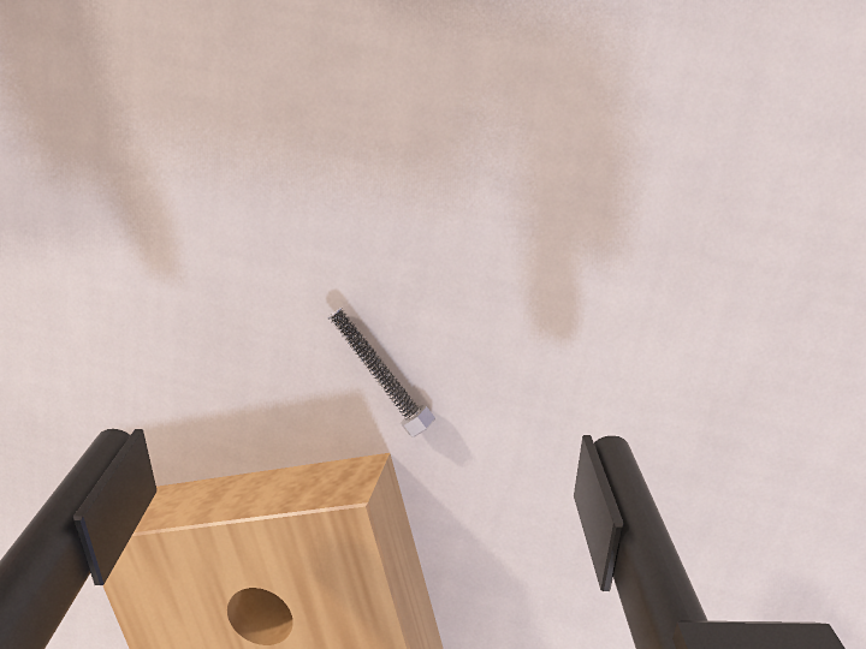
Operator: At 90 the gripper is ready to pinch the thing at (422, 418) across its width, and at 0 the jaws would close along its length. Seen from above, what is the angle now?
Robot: ~52°
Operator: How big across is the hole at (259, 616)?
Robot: ~0.6 inches
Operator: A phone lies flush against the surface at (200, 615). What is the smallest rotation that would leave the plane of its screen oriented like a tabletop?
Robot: ~0°
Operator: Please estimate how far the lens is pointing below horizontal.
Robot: ~71°
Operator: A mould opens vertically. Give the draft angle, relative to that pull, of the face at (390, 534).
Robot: ~0°
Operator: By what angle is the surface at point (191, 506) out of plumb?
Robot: ~0°
